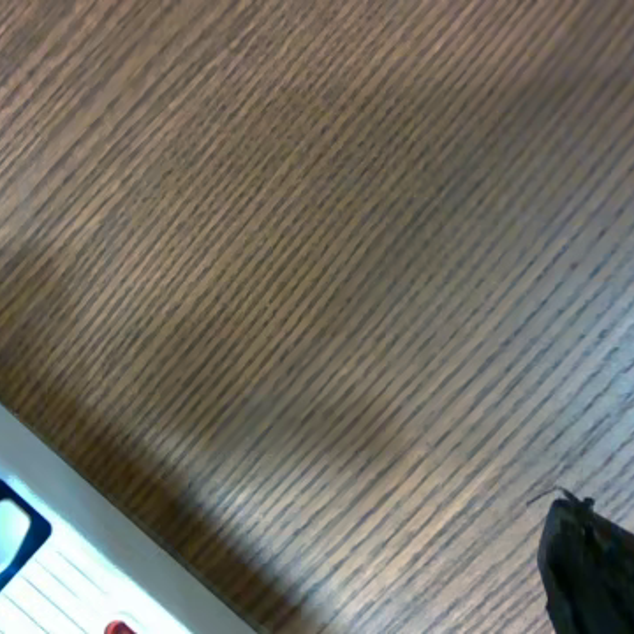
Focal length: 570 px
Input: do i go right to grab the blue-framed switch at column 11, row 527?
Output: no
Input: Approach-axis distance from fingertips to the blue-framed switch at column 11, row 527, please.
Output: 0.9 cm
